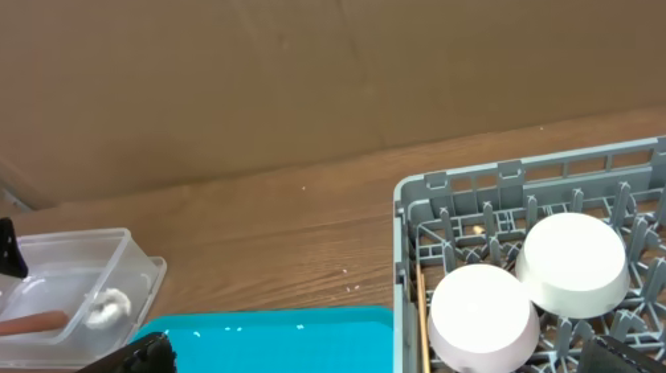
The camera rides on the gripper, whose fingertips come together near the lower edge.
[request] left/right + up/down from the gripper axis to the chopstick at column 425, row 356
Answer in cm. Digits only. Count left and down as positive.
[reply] (-5.2, 28.6)
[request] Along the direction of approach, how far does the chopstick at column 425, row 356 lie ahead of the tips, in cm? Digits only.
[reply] 29.2
